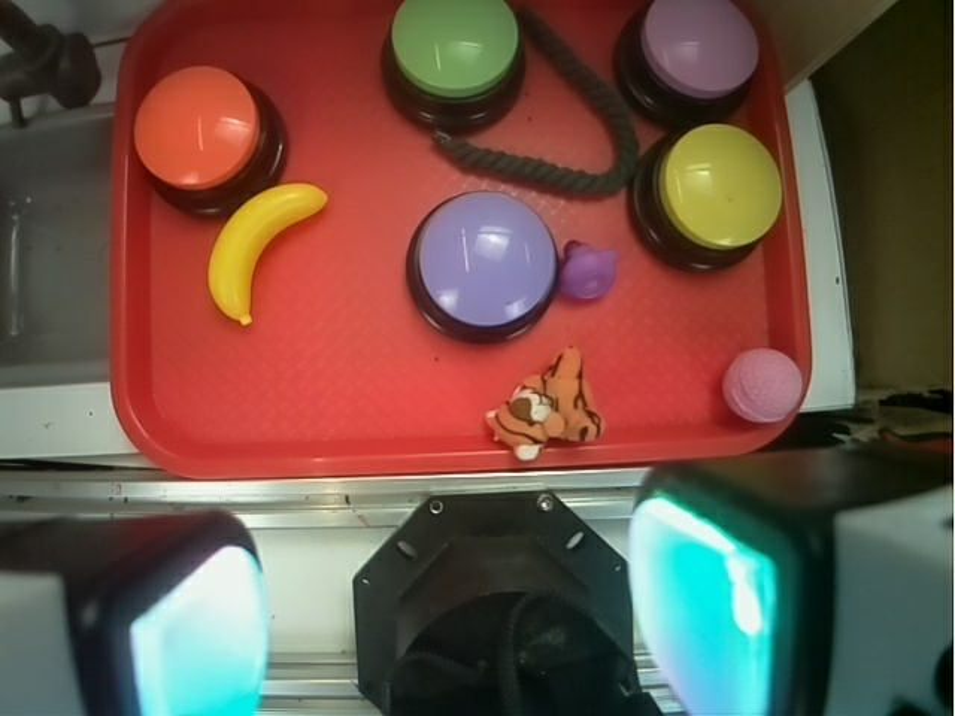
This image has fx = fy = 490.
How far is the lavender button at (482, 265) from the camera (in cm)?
25.8
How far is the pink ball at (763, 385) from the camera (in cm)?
25.1
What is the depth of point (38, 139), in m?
0.285
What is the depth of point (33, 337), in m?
0.280
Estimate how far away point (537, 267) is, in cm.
25.1
